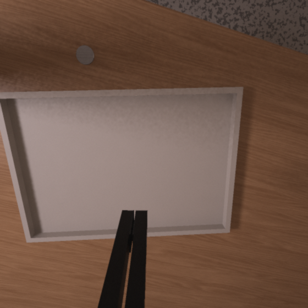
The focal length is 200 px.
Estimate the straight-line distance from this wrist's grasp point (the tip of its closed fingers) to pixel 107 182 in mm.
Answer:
132

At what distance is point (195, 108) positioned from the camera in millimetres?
240

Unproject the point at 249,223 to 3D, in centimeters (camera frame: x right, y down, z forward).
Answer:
(13.8, 10.0, 29.2)

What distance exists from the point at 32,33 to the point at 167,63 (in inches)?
5.79

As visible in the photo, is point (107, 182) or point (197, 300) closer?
point (107, 182)

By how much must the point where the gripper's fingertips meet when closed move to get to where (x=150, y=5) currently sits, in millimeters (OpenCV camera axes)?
(10, -201, 73)

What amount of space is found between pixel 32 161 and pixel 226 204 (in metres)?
0.26

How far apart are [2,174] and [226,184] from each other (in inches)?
11.38

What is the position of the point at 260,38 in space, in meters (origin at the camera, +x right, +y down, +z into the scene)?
(0.459, -0.496, 0.865)

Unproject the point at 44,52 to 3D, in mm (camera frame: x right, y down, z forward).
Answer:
(-120, -111, 220)

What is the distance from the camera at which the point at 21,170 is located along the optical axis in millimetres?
251

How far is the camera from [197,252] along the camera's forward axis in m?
0.30

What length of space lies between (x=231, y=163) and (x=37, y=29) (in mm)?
265

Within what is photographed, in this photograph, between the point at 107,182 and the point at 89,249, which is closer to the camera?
the point at 107,182

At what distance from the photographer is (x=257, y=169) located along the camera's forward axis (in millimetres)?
269

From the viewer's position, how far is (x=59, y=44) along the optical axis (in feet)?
0.72

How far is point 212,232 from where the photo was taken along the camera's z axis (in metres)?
0.28

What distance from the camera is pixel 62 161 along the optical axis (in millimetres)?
251

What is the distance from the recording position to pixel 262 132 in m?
0.26

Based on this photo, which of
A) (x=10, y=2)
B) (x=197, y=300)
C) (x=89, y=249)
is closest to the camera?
(x=10, y=2)

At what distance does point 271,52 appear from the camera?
9.06 inches

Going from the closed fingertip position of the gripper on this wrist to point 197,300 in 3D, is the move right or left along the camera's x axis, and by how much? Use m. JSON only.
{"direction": "right", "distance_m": 0.084}

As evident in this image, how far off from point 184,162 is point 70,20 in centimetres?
20.3

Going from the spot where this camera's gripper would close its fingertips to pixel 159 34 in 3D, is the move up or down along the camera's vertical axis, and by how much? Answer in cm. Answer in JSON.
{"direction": "up", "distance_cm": 17.4}

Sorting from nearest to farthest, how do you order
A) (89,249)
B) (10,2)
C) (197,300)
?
(10,2), (89,249), (197,300)

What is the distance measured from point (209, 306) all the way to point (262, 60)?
0.38m
